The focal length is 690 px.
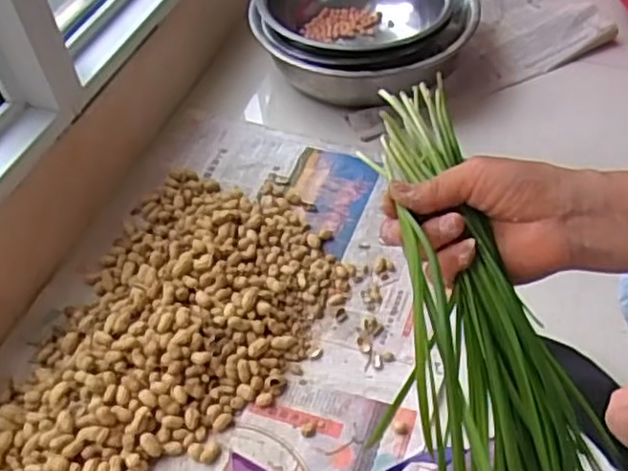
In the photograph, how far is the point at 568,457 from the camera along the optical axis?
37.2 cm

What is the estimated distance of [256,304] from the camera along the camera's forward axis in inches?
34.64

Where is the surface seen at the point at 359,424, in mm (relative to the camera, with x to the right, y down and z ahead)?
(55, 218, 804)

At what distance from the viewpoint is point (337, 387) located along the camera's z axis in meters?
0.83

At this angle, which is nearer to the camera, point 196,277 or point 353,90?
point 196,277

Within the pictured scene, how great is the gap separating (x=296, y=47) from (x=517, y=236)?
0.77 meters

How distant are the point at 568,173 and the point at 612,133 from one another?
0.91m

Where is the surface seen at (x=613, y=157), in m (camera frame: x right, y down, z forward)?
(0.534, -0.140, 1.179)

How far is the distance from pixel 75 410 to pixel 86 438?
0.121ft

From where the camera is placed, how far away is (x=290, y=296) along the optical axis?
91.1cm

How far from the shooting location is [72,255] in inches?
39.25

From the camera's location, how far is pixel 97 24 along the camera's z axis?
1190 millimetres

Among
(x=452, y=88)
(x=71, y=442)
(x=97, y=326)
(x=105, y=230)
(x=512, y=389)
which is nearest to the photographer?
(x=512, y=389)

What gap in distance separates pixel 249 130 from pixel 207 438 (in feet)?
1.71

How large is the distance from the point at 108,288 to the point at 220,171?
25.2 centimetres

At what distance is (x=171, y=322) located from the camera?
0.85 meters

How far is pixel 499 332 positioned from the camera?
1.252 ft

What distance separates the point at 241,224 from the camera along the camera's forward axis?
98.4cm

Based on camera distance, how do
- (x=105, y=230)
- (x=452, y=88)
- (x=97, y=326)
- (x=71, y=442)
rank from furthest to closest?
1. (x=452, y=88)
2. (x=105, y=230)
3. (x=97, y=326)
4. (x=71, y=442)

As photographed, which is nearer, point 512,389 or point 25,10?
point 512,389

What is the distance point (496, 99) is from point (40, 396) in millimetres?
833

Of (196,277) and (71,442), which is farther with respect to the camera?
(196,277)

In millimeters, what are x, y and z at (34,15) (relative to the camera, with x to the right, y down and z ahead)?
(-325, -260, 850)
